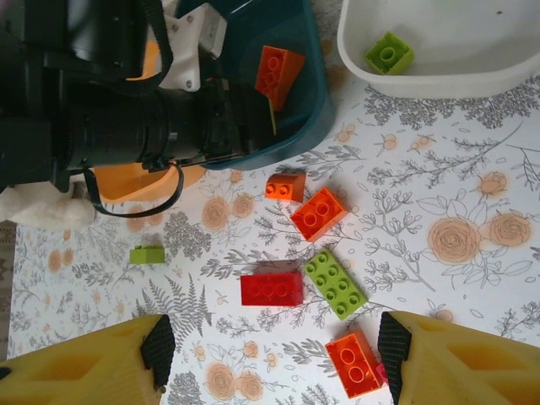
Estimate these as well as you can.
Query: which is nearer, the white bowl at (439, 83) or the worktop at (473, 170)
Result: white bowl
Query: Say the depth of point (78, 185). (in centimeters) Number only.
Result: 54.7
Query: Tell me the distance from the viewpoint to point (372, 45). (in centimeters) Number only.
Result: 32.4
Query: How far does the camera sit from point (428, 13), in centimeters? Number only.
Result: 31.0
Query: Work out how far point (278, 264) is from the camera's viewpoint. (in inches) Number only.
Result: 14.1
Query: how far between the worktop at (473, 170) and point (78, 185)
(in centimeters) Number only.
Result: 56.5
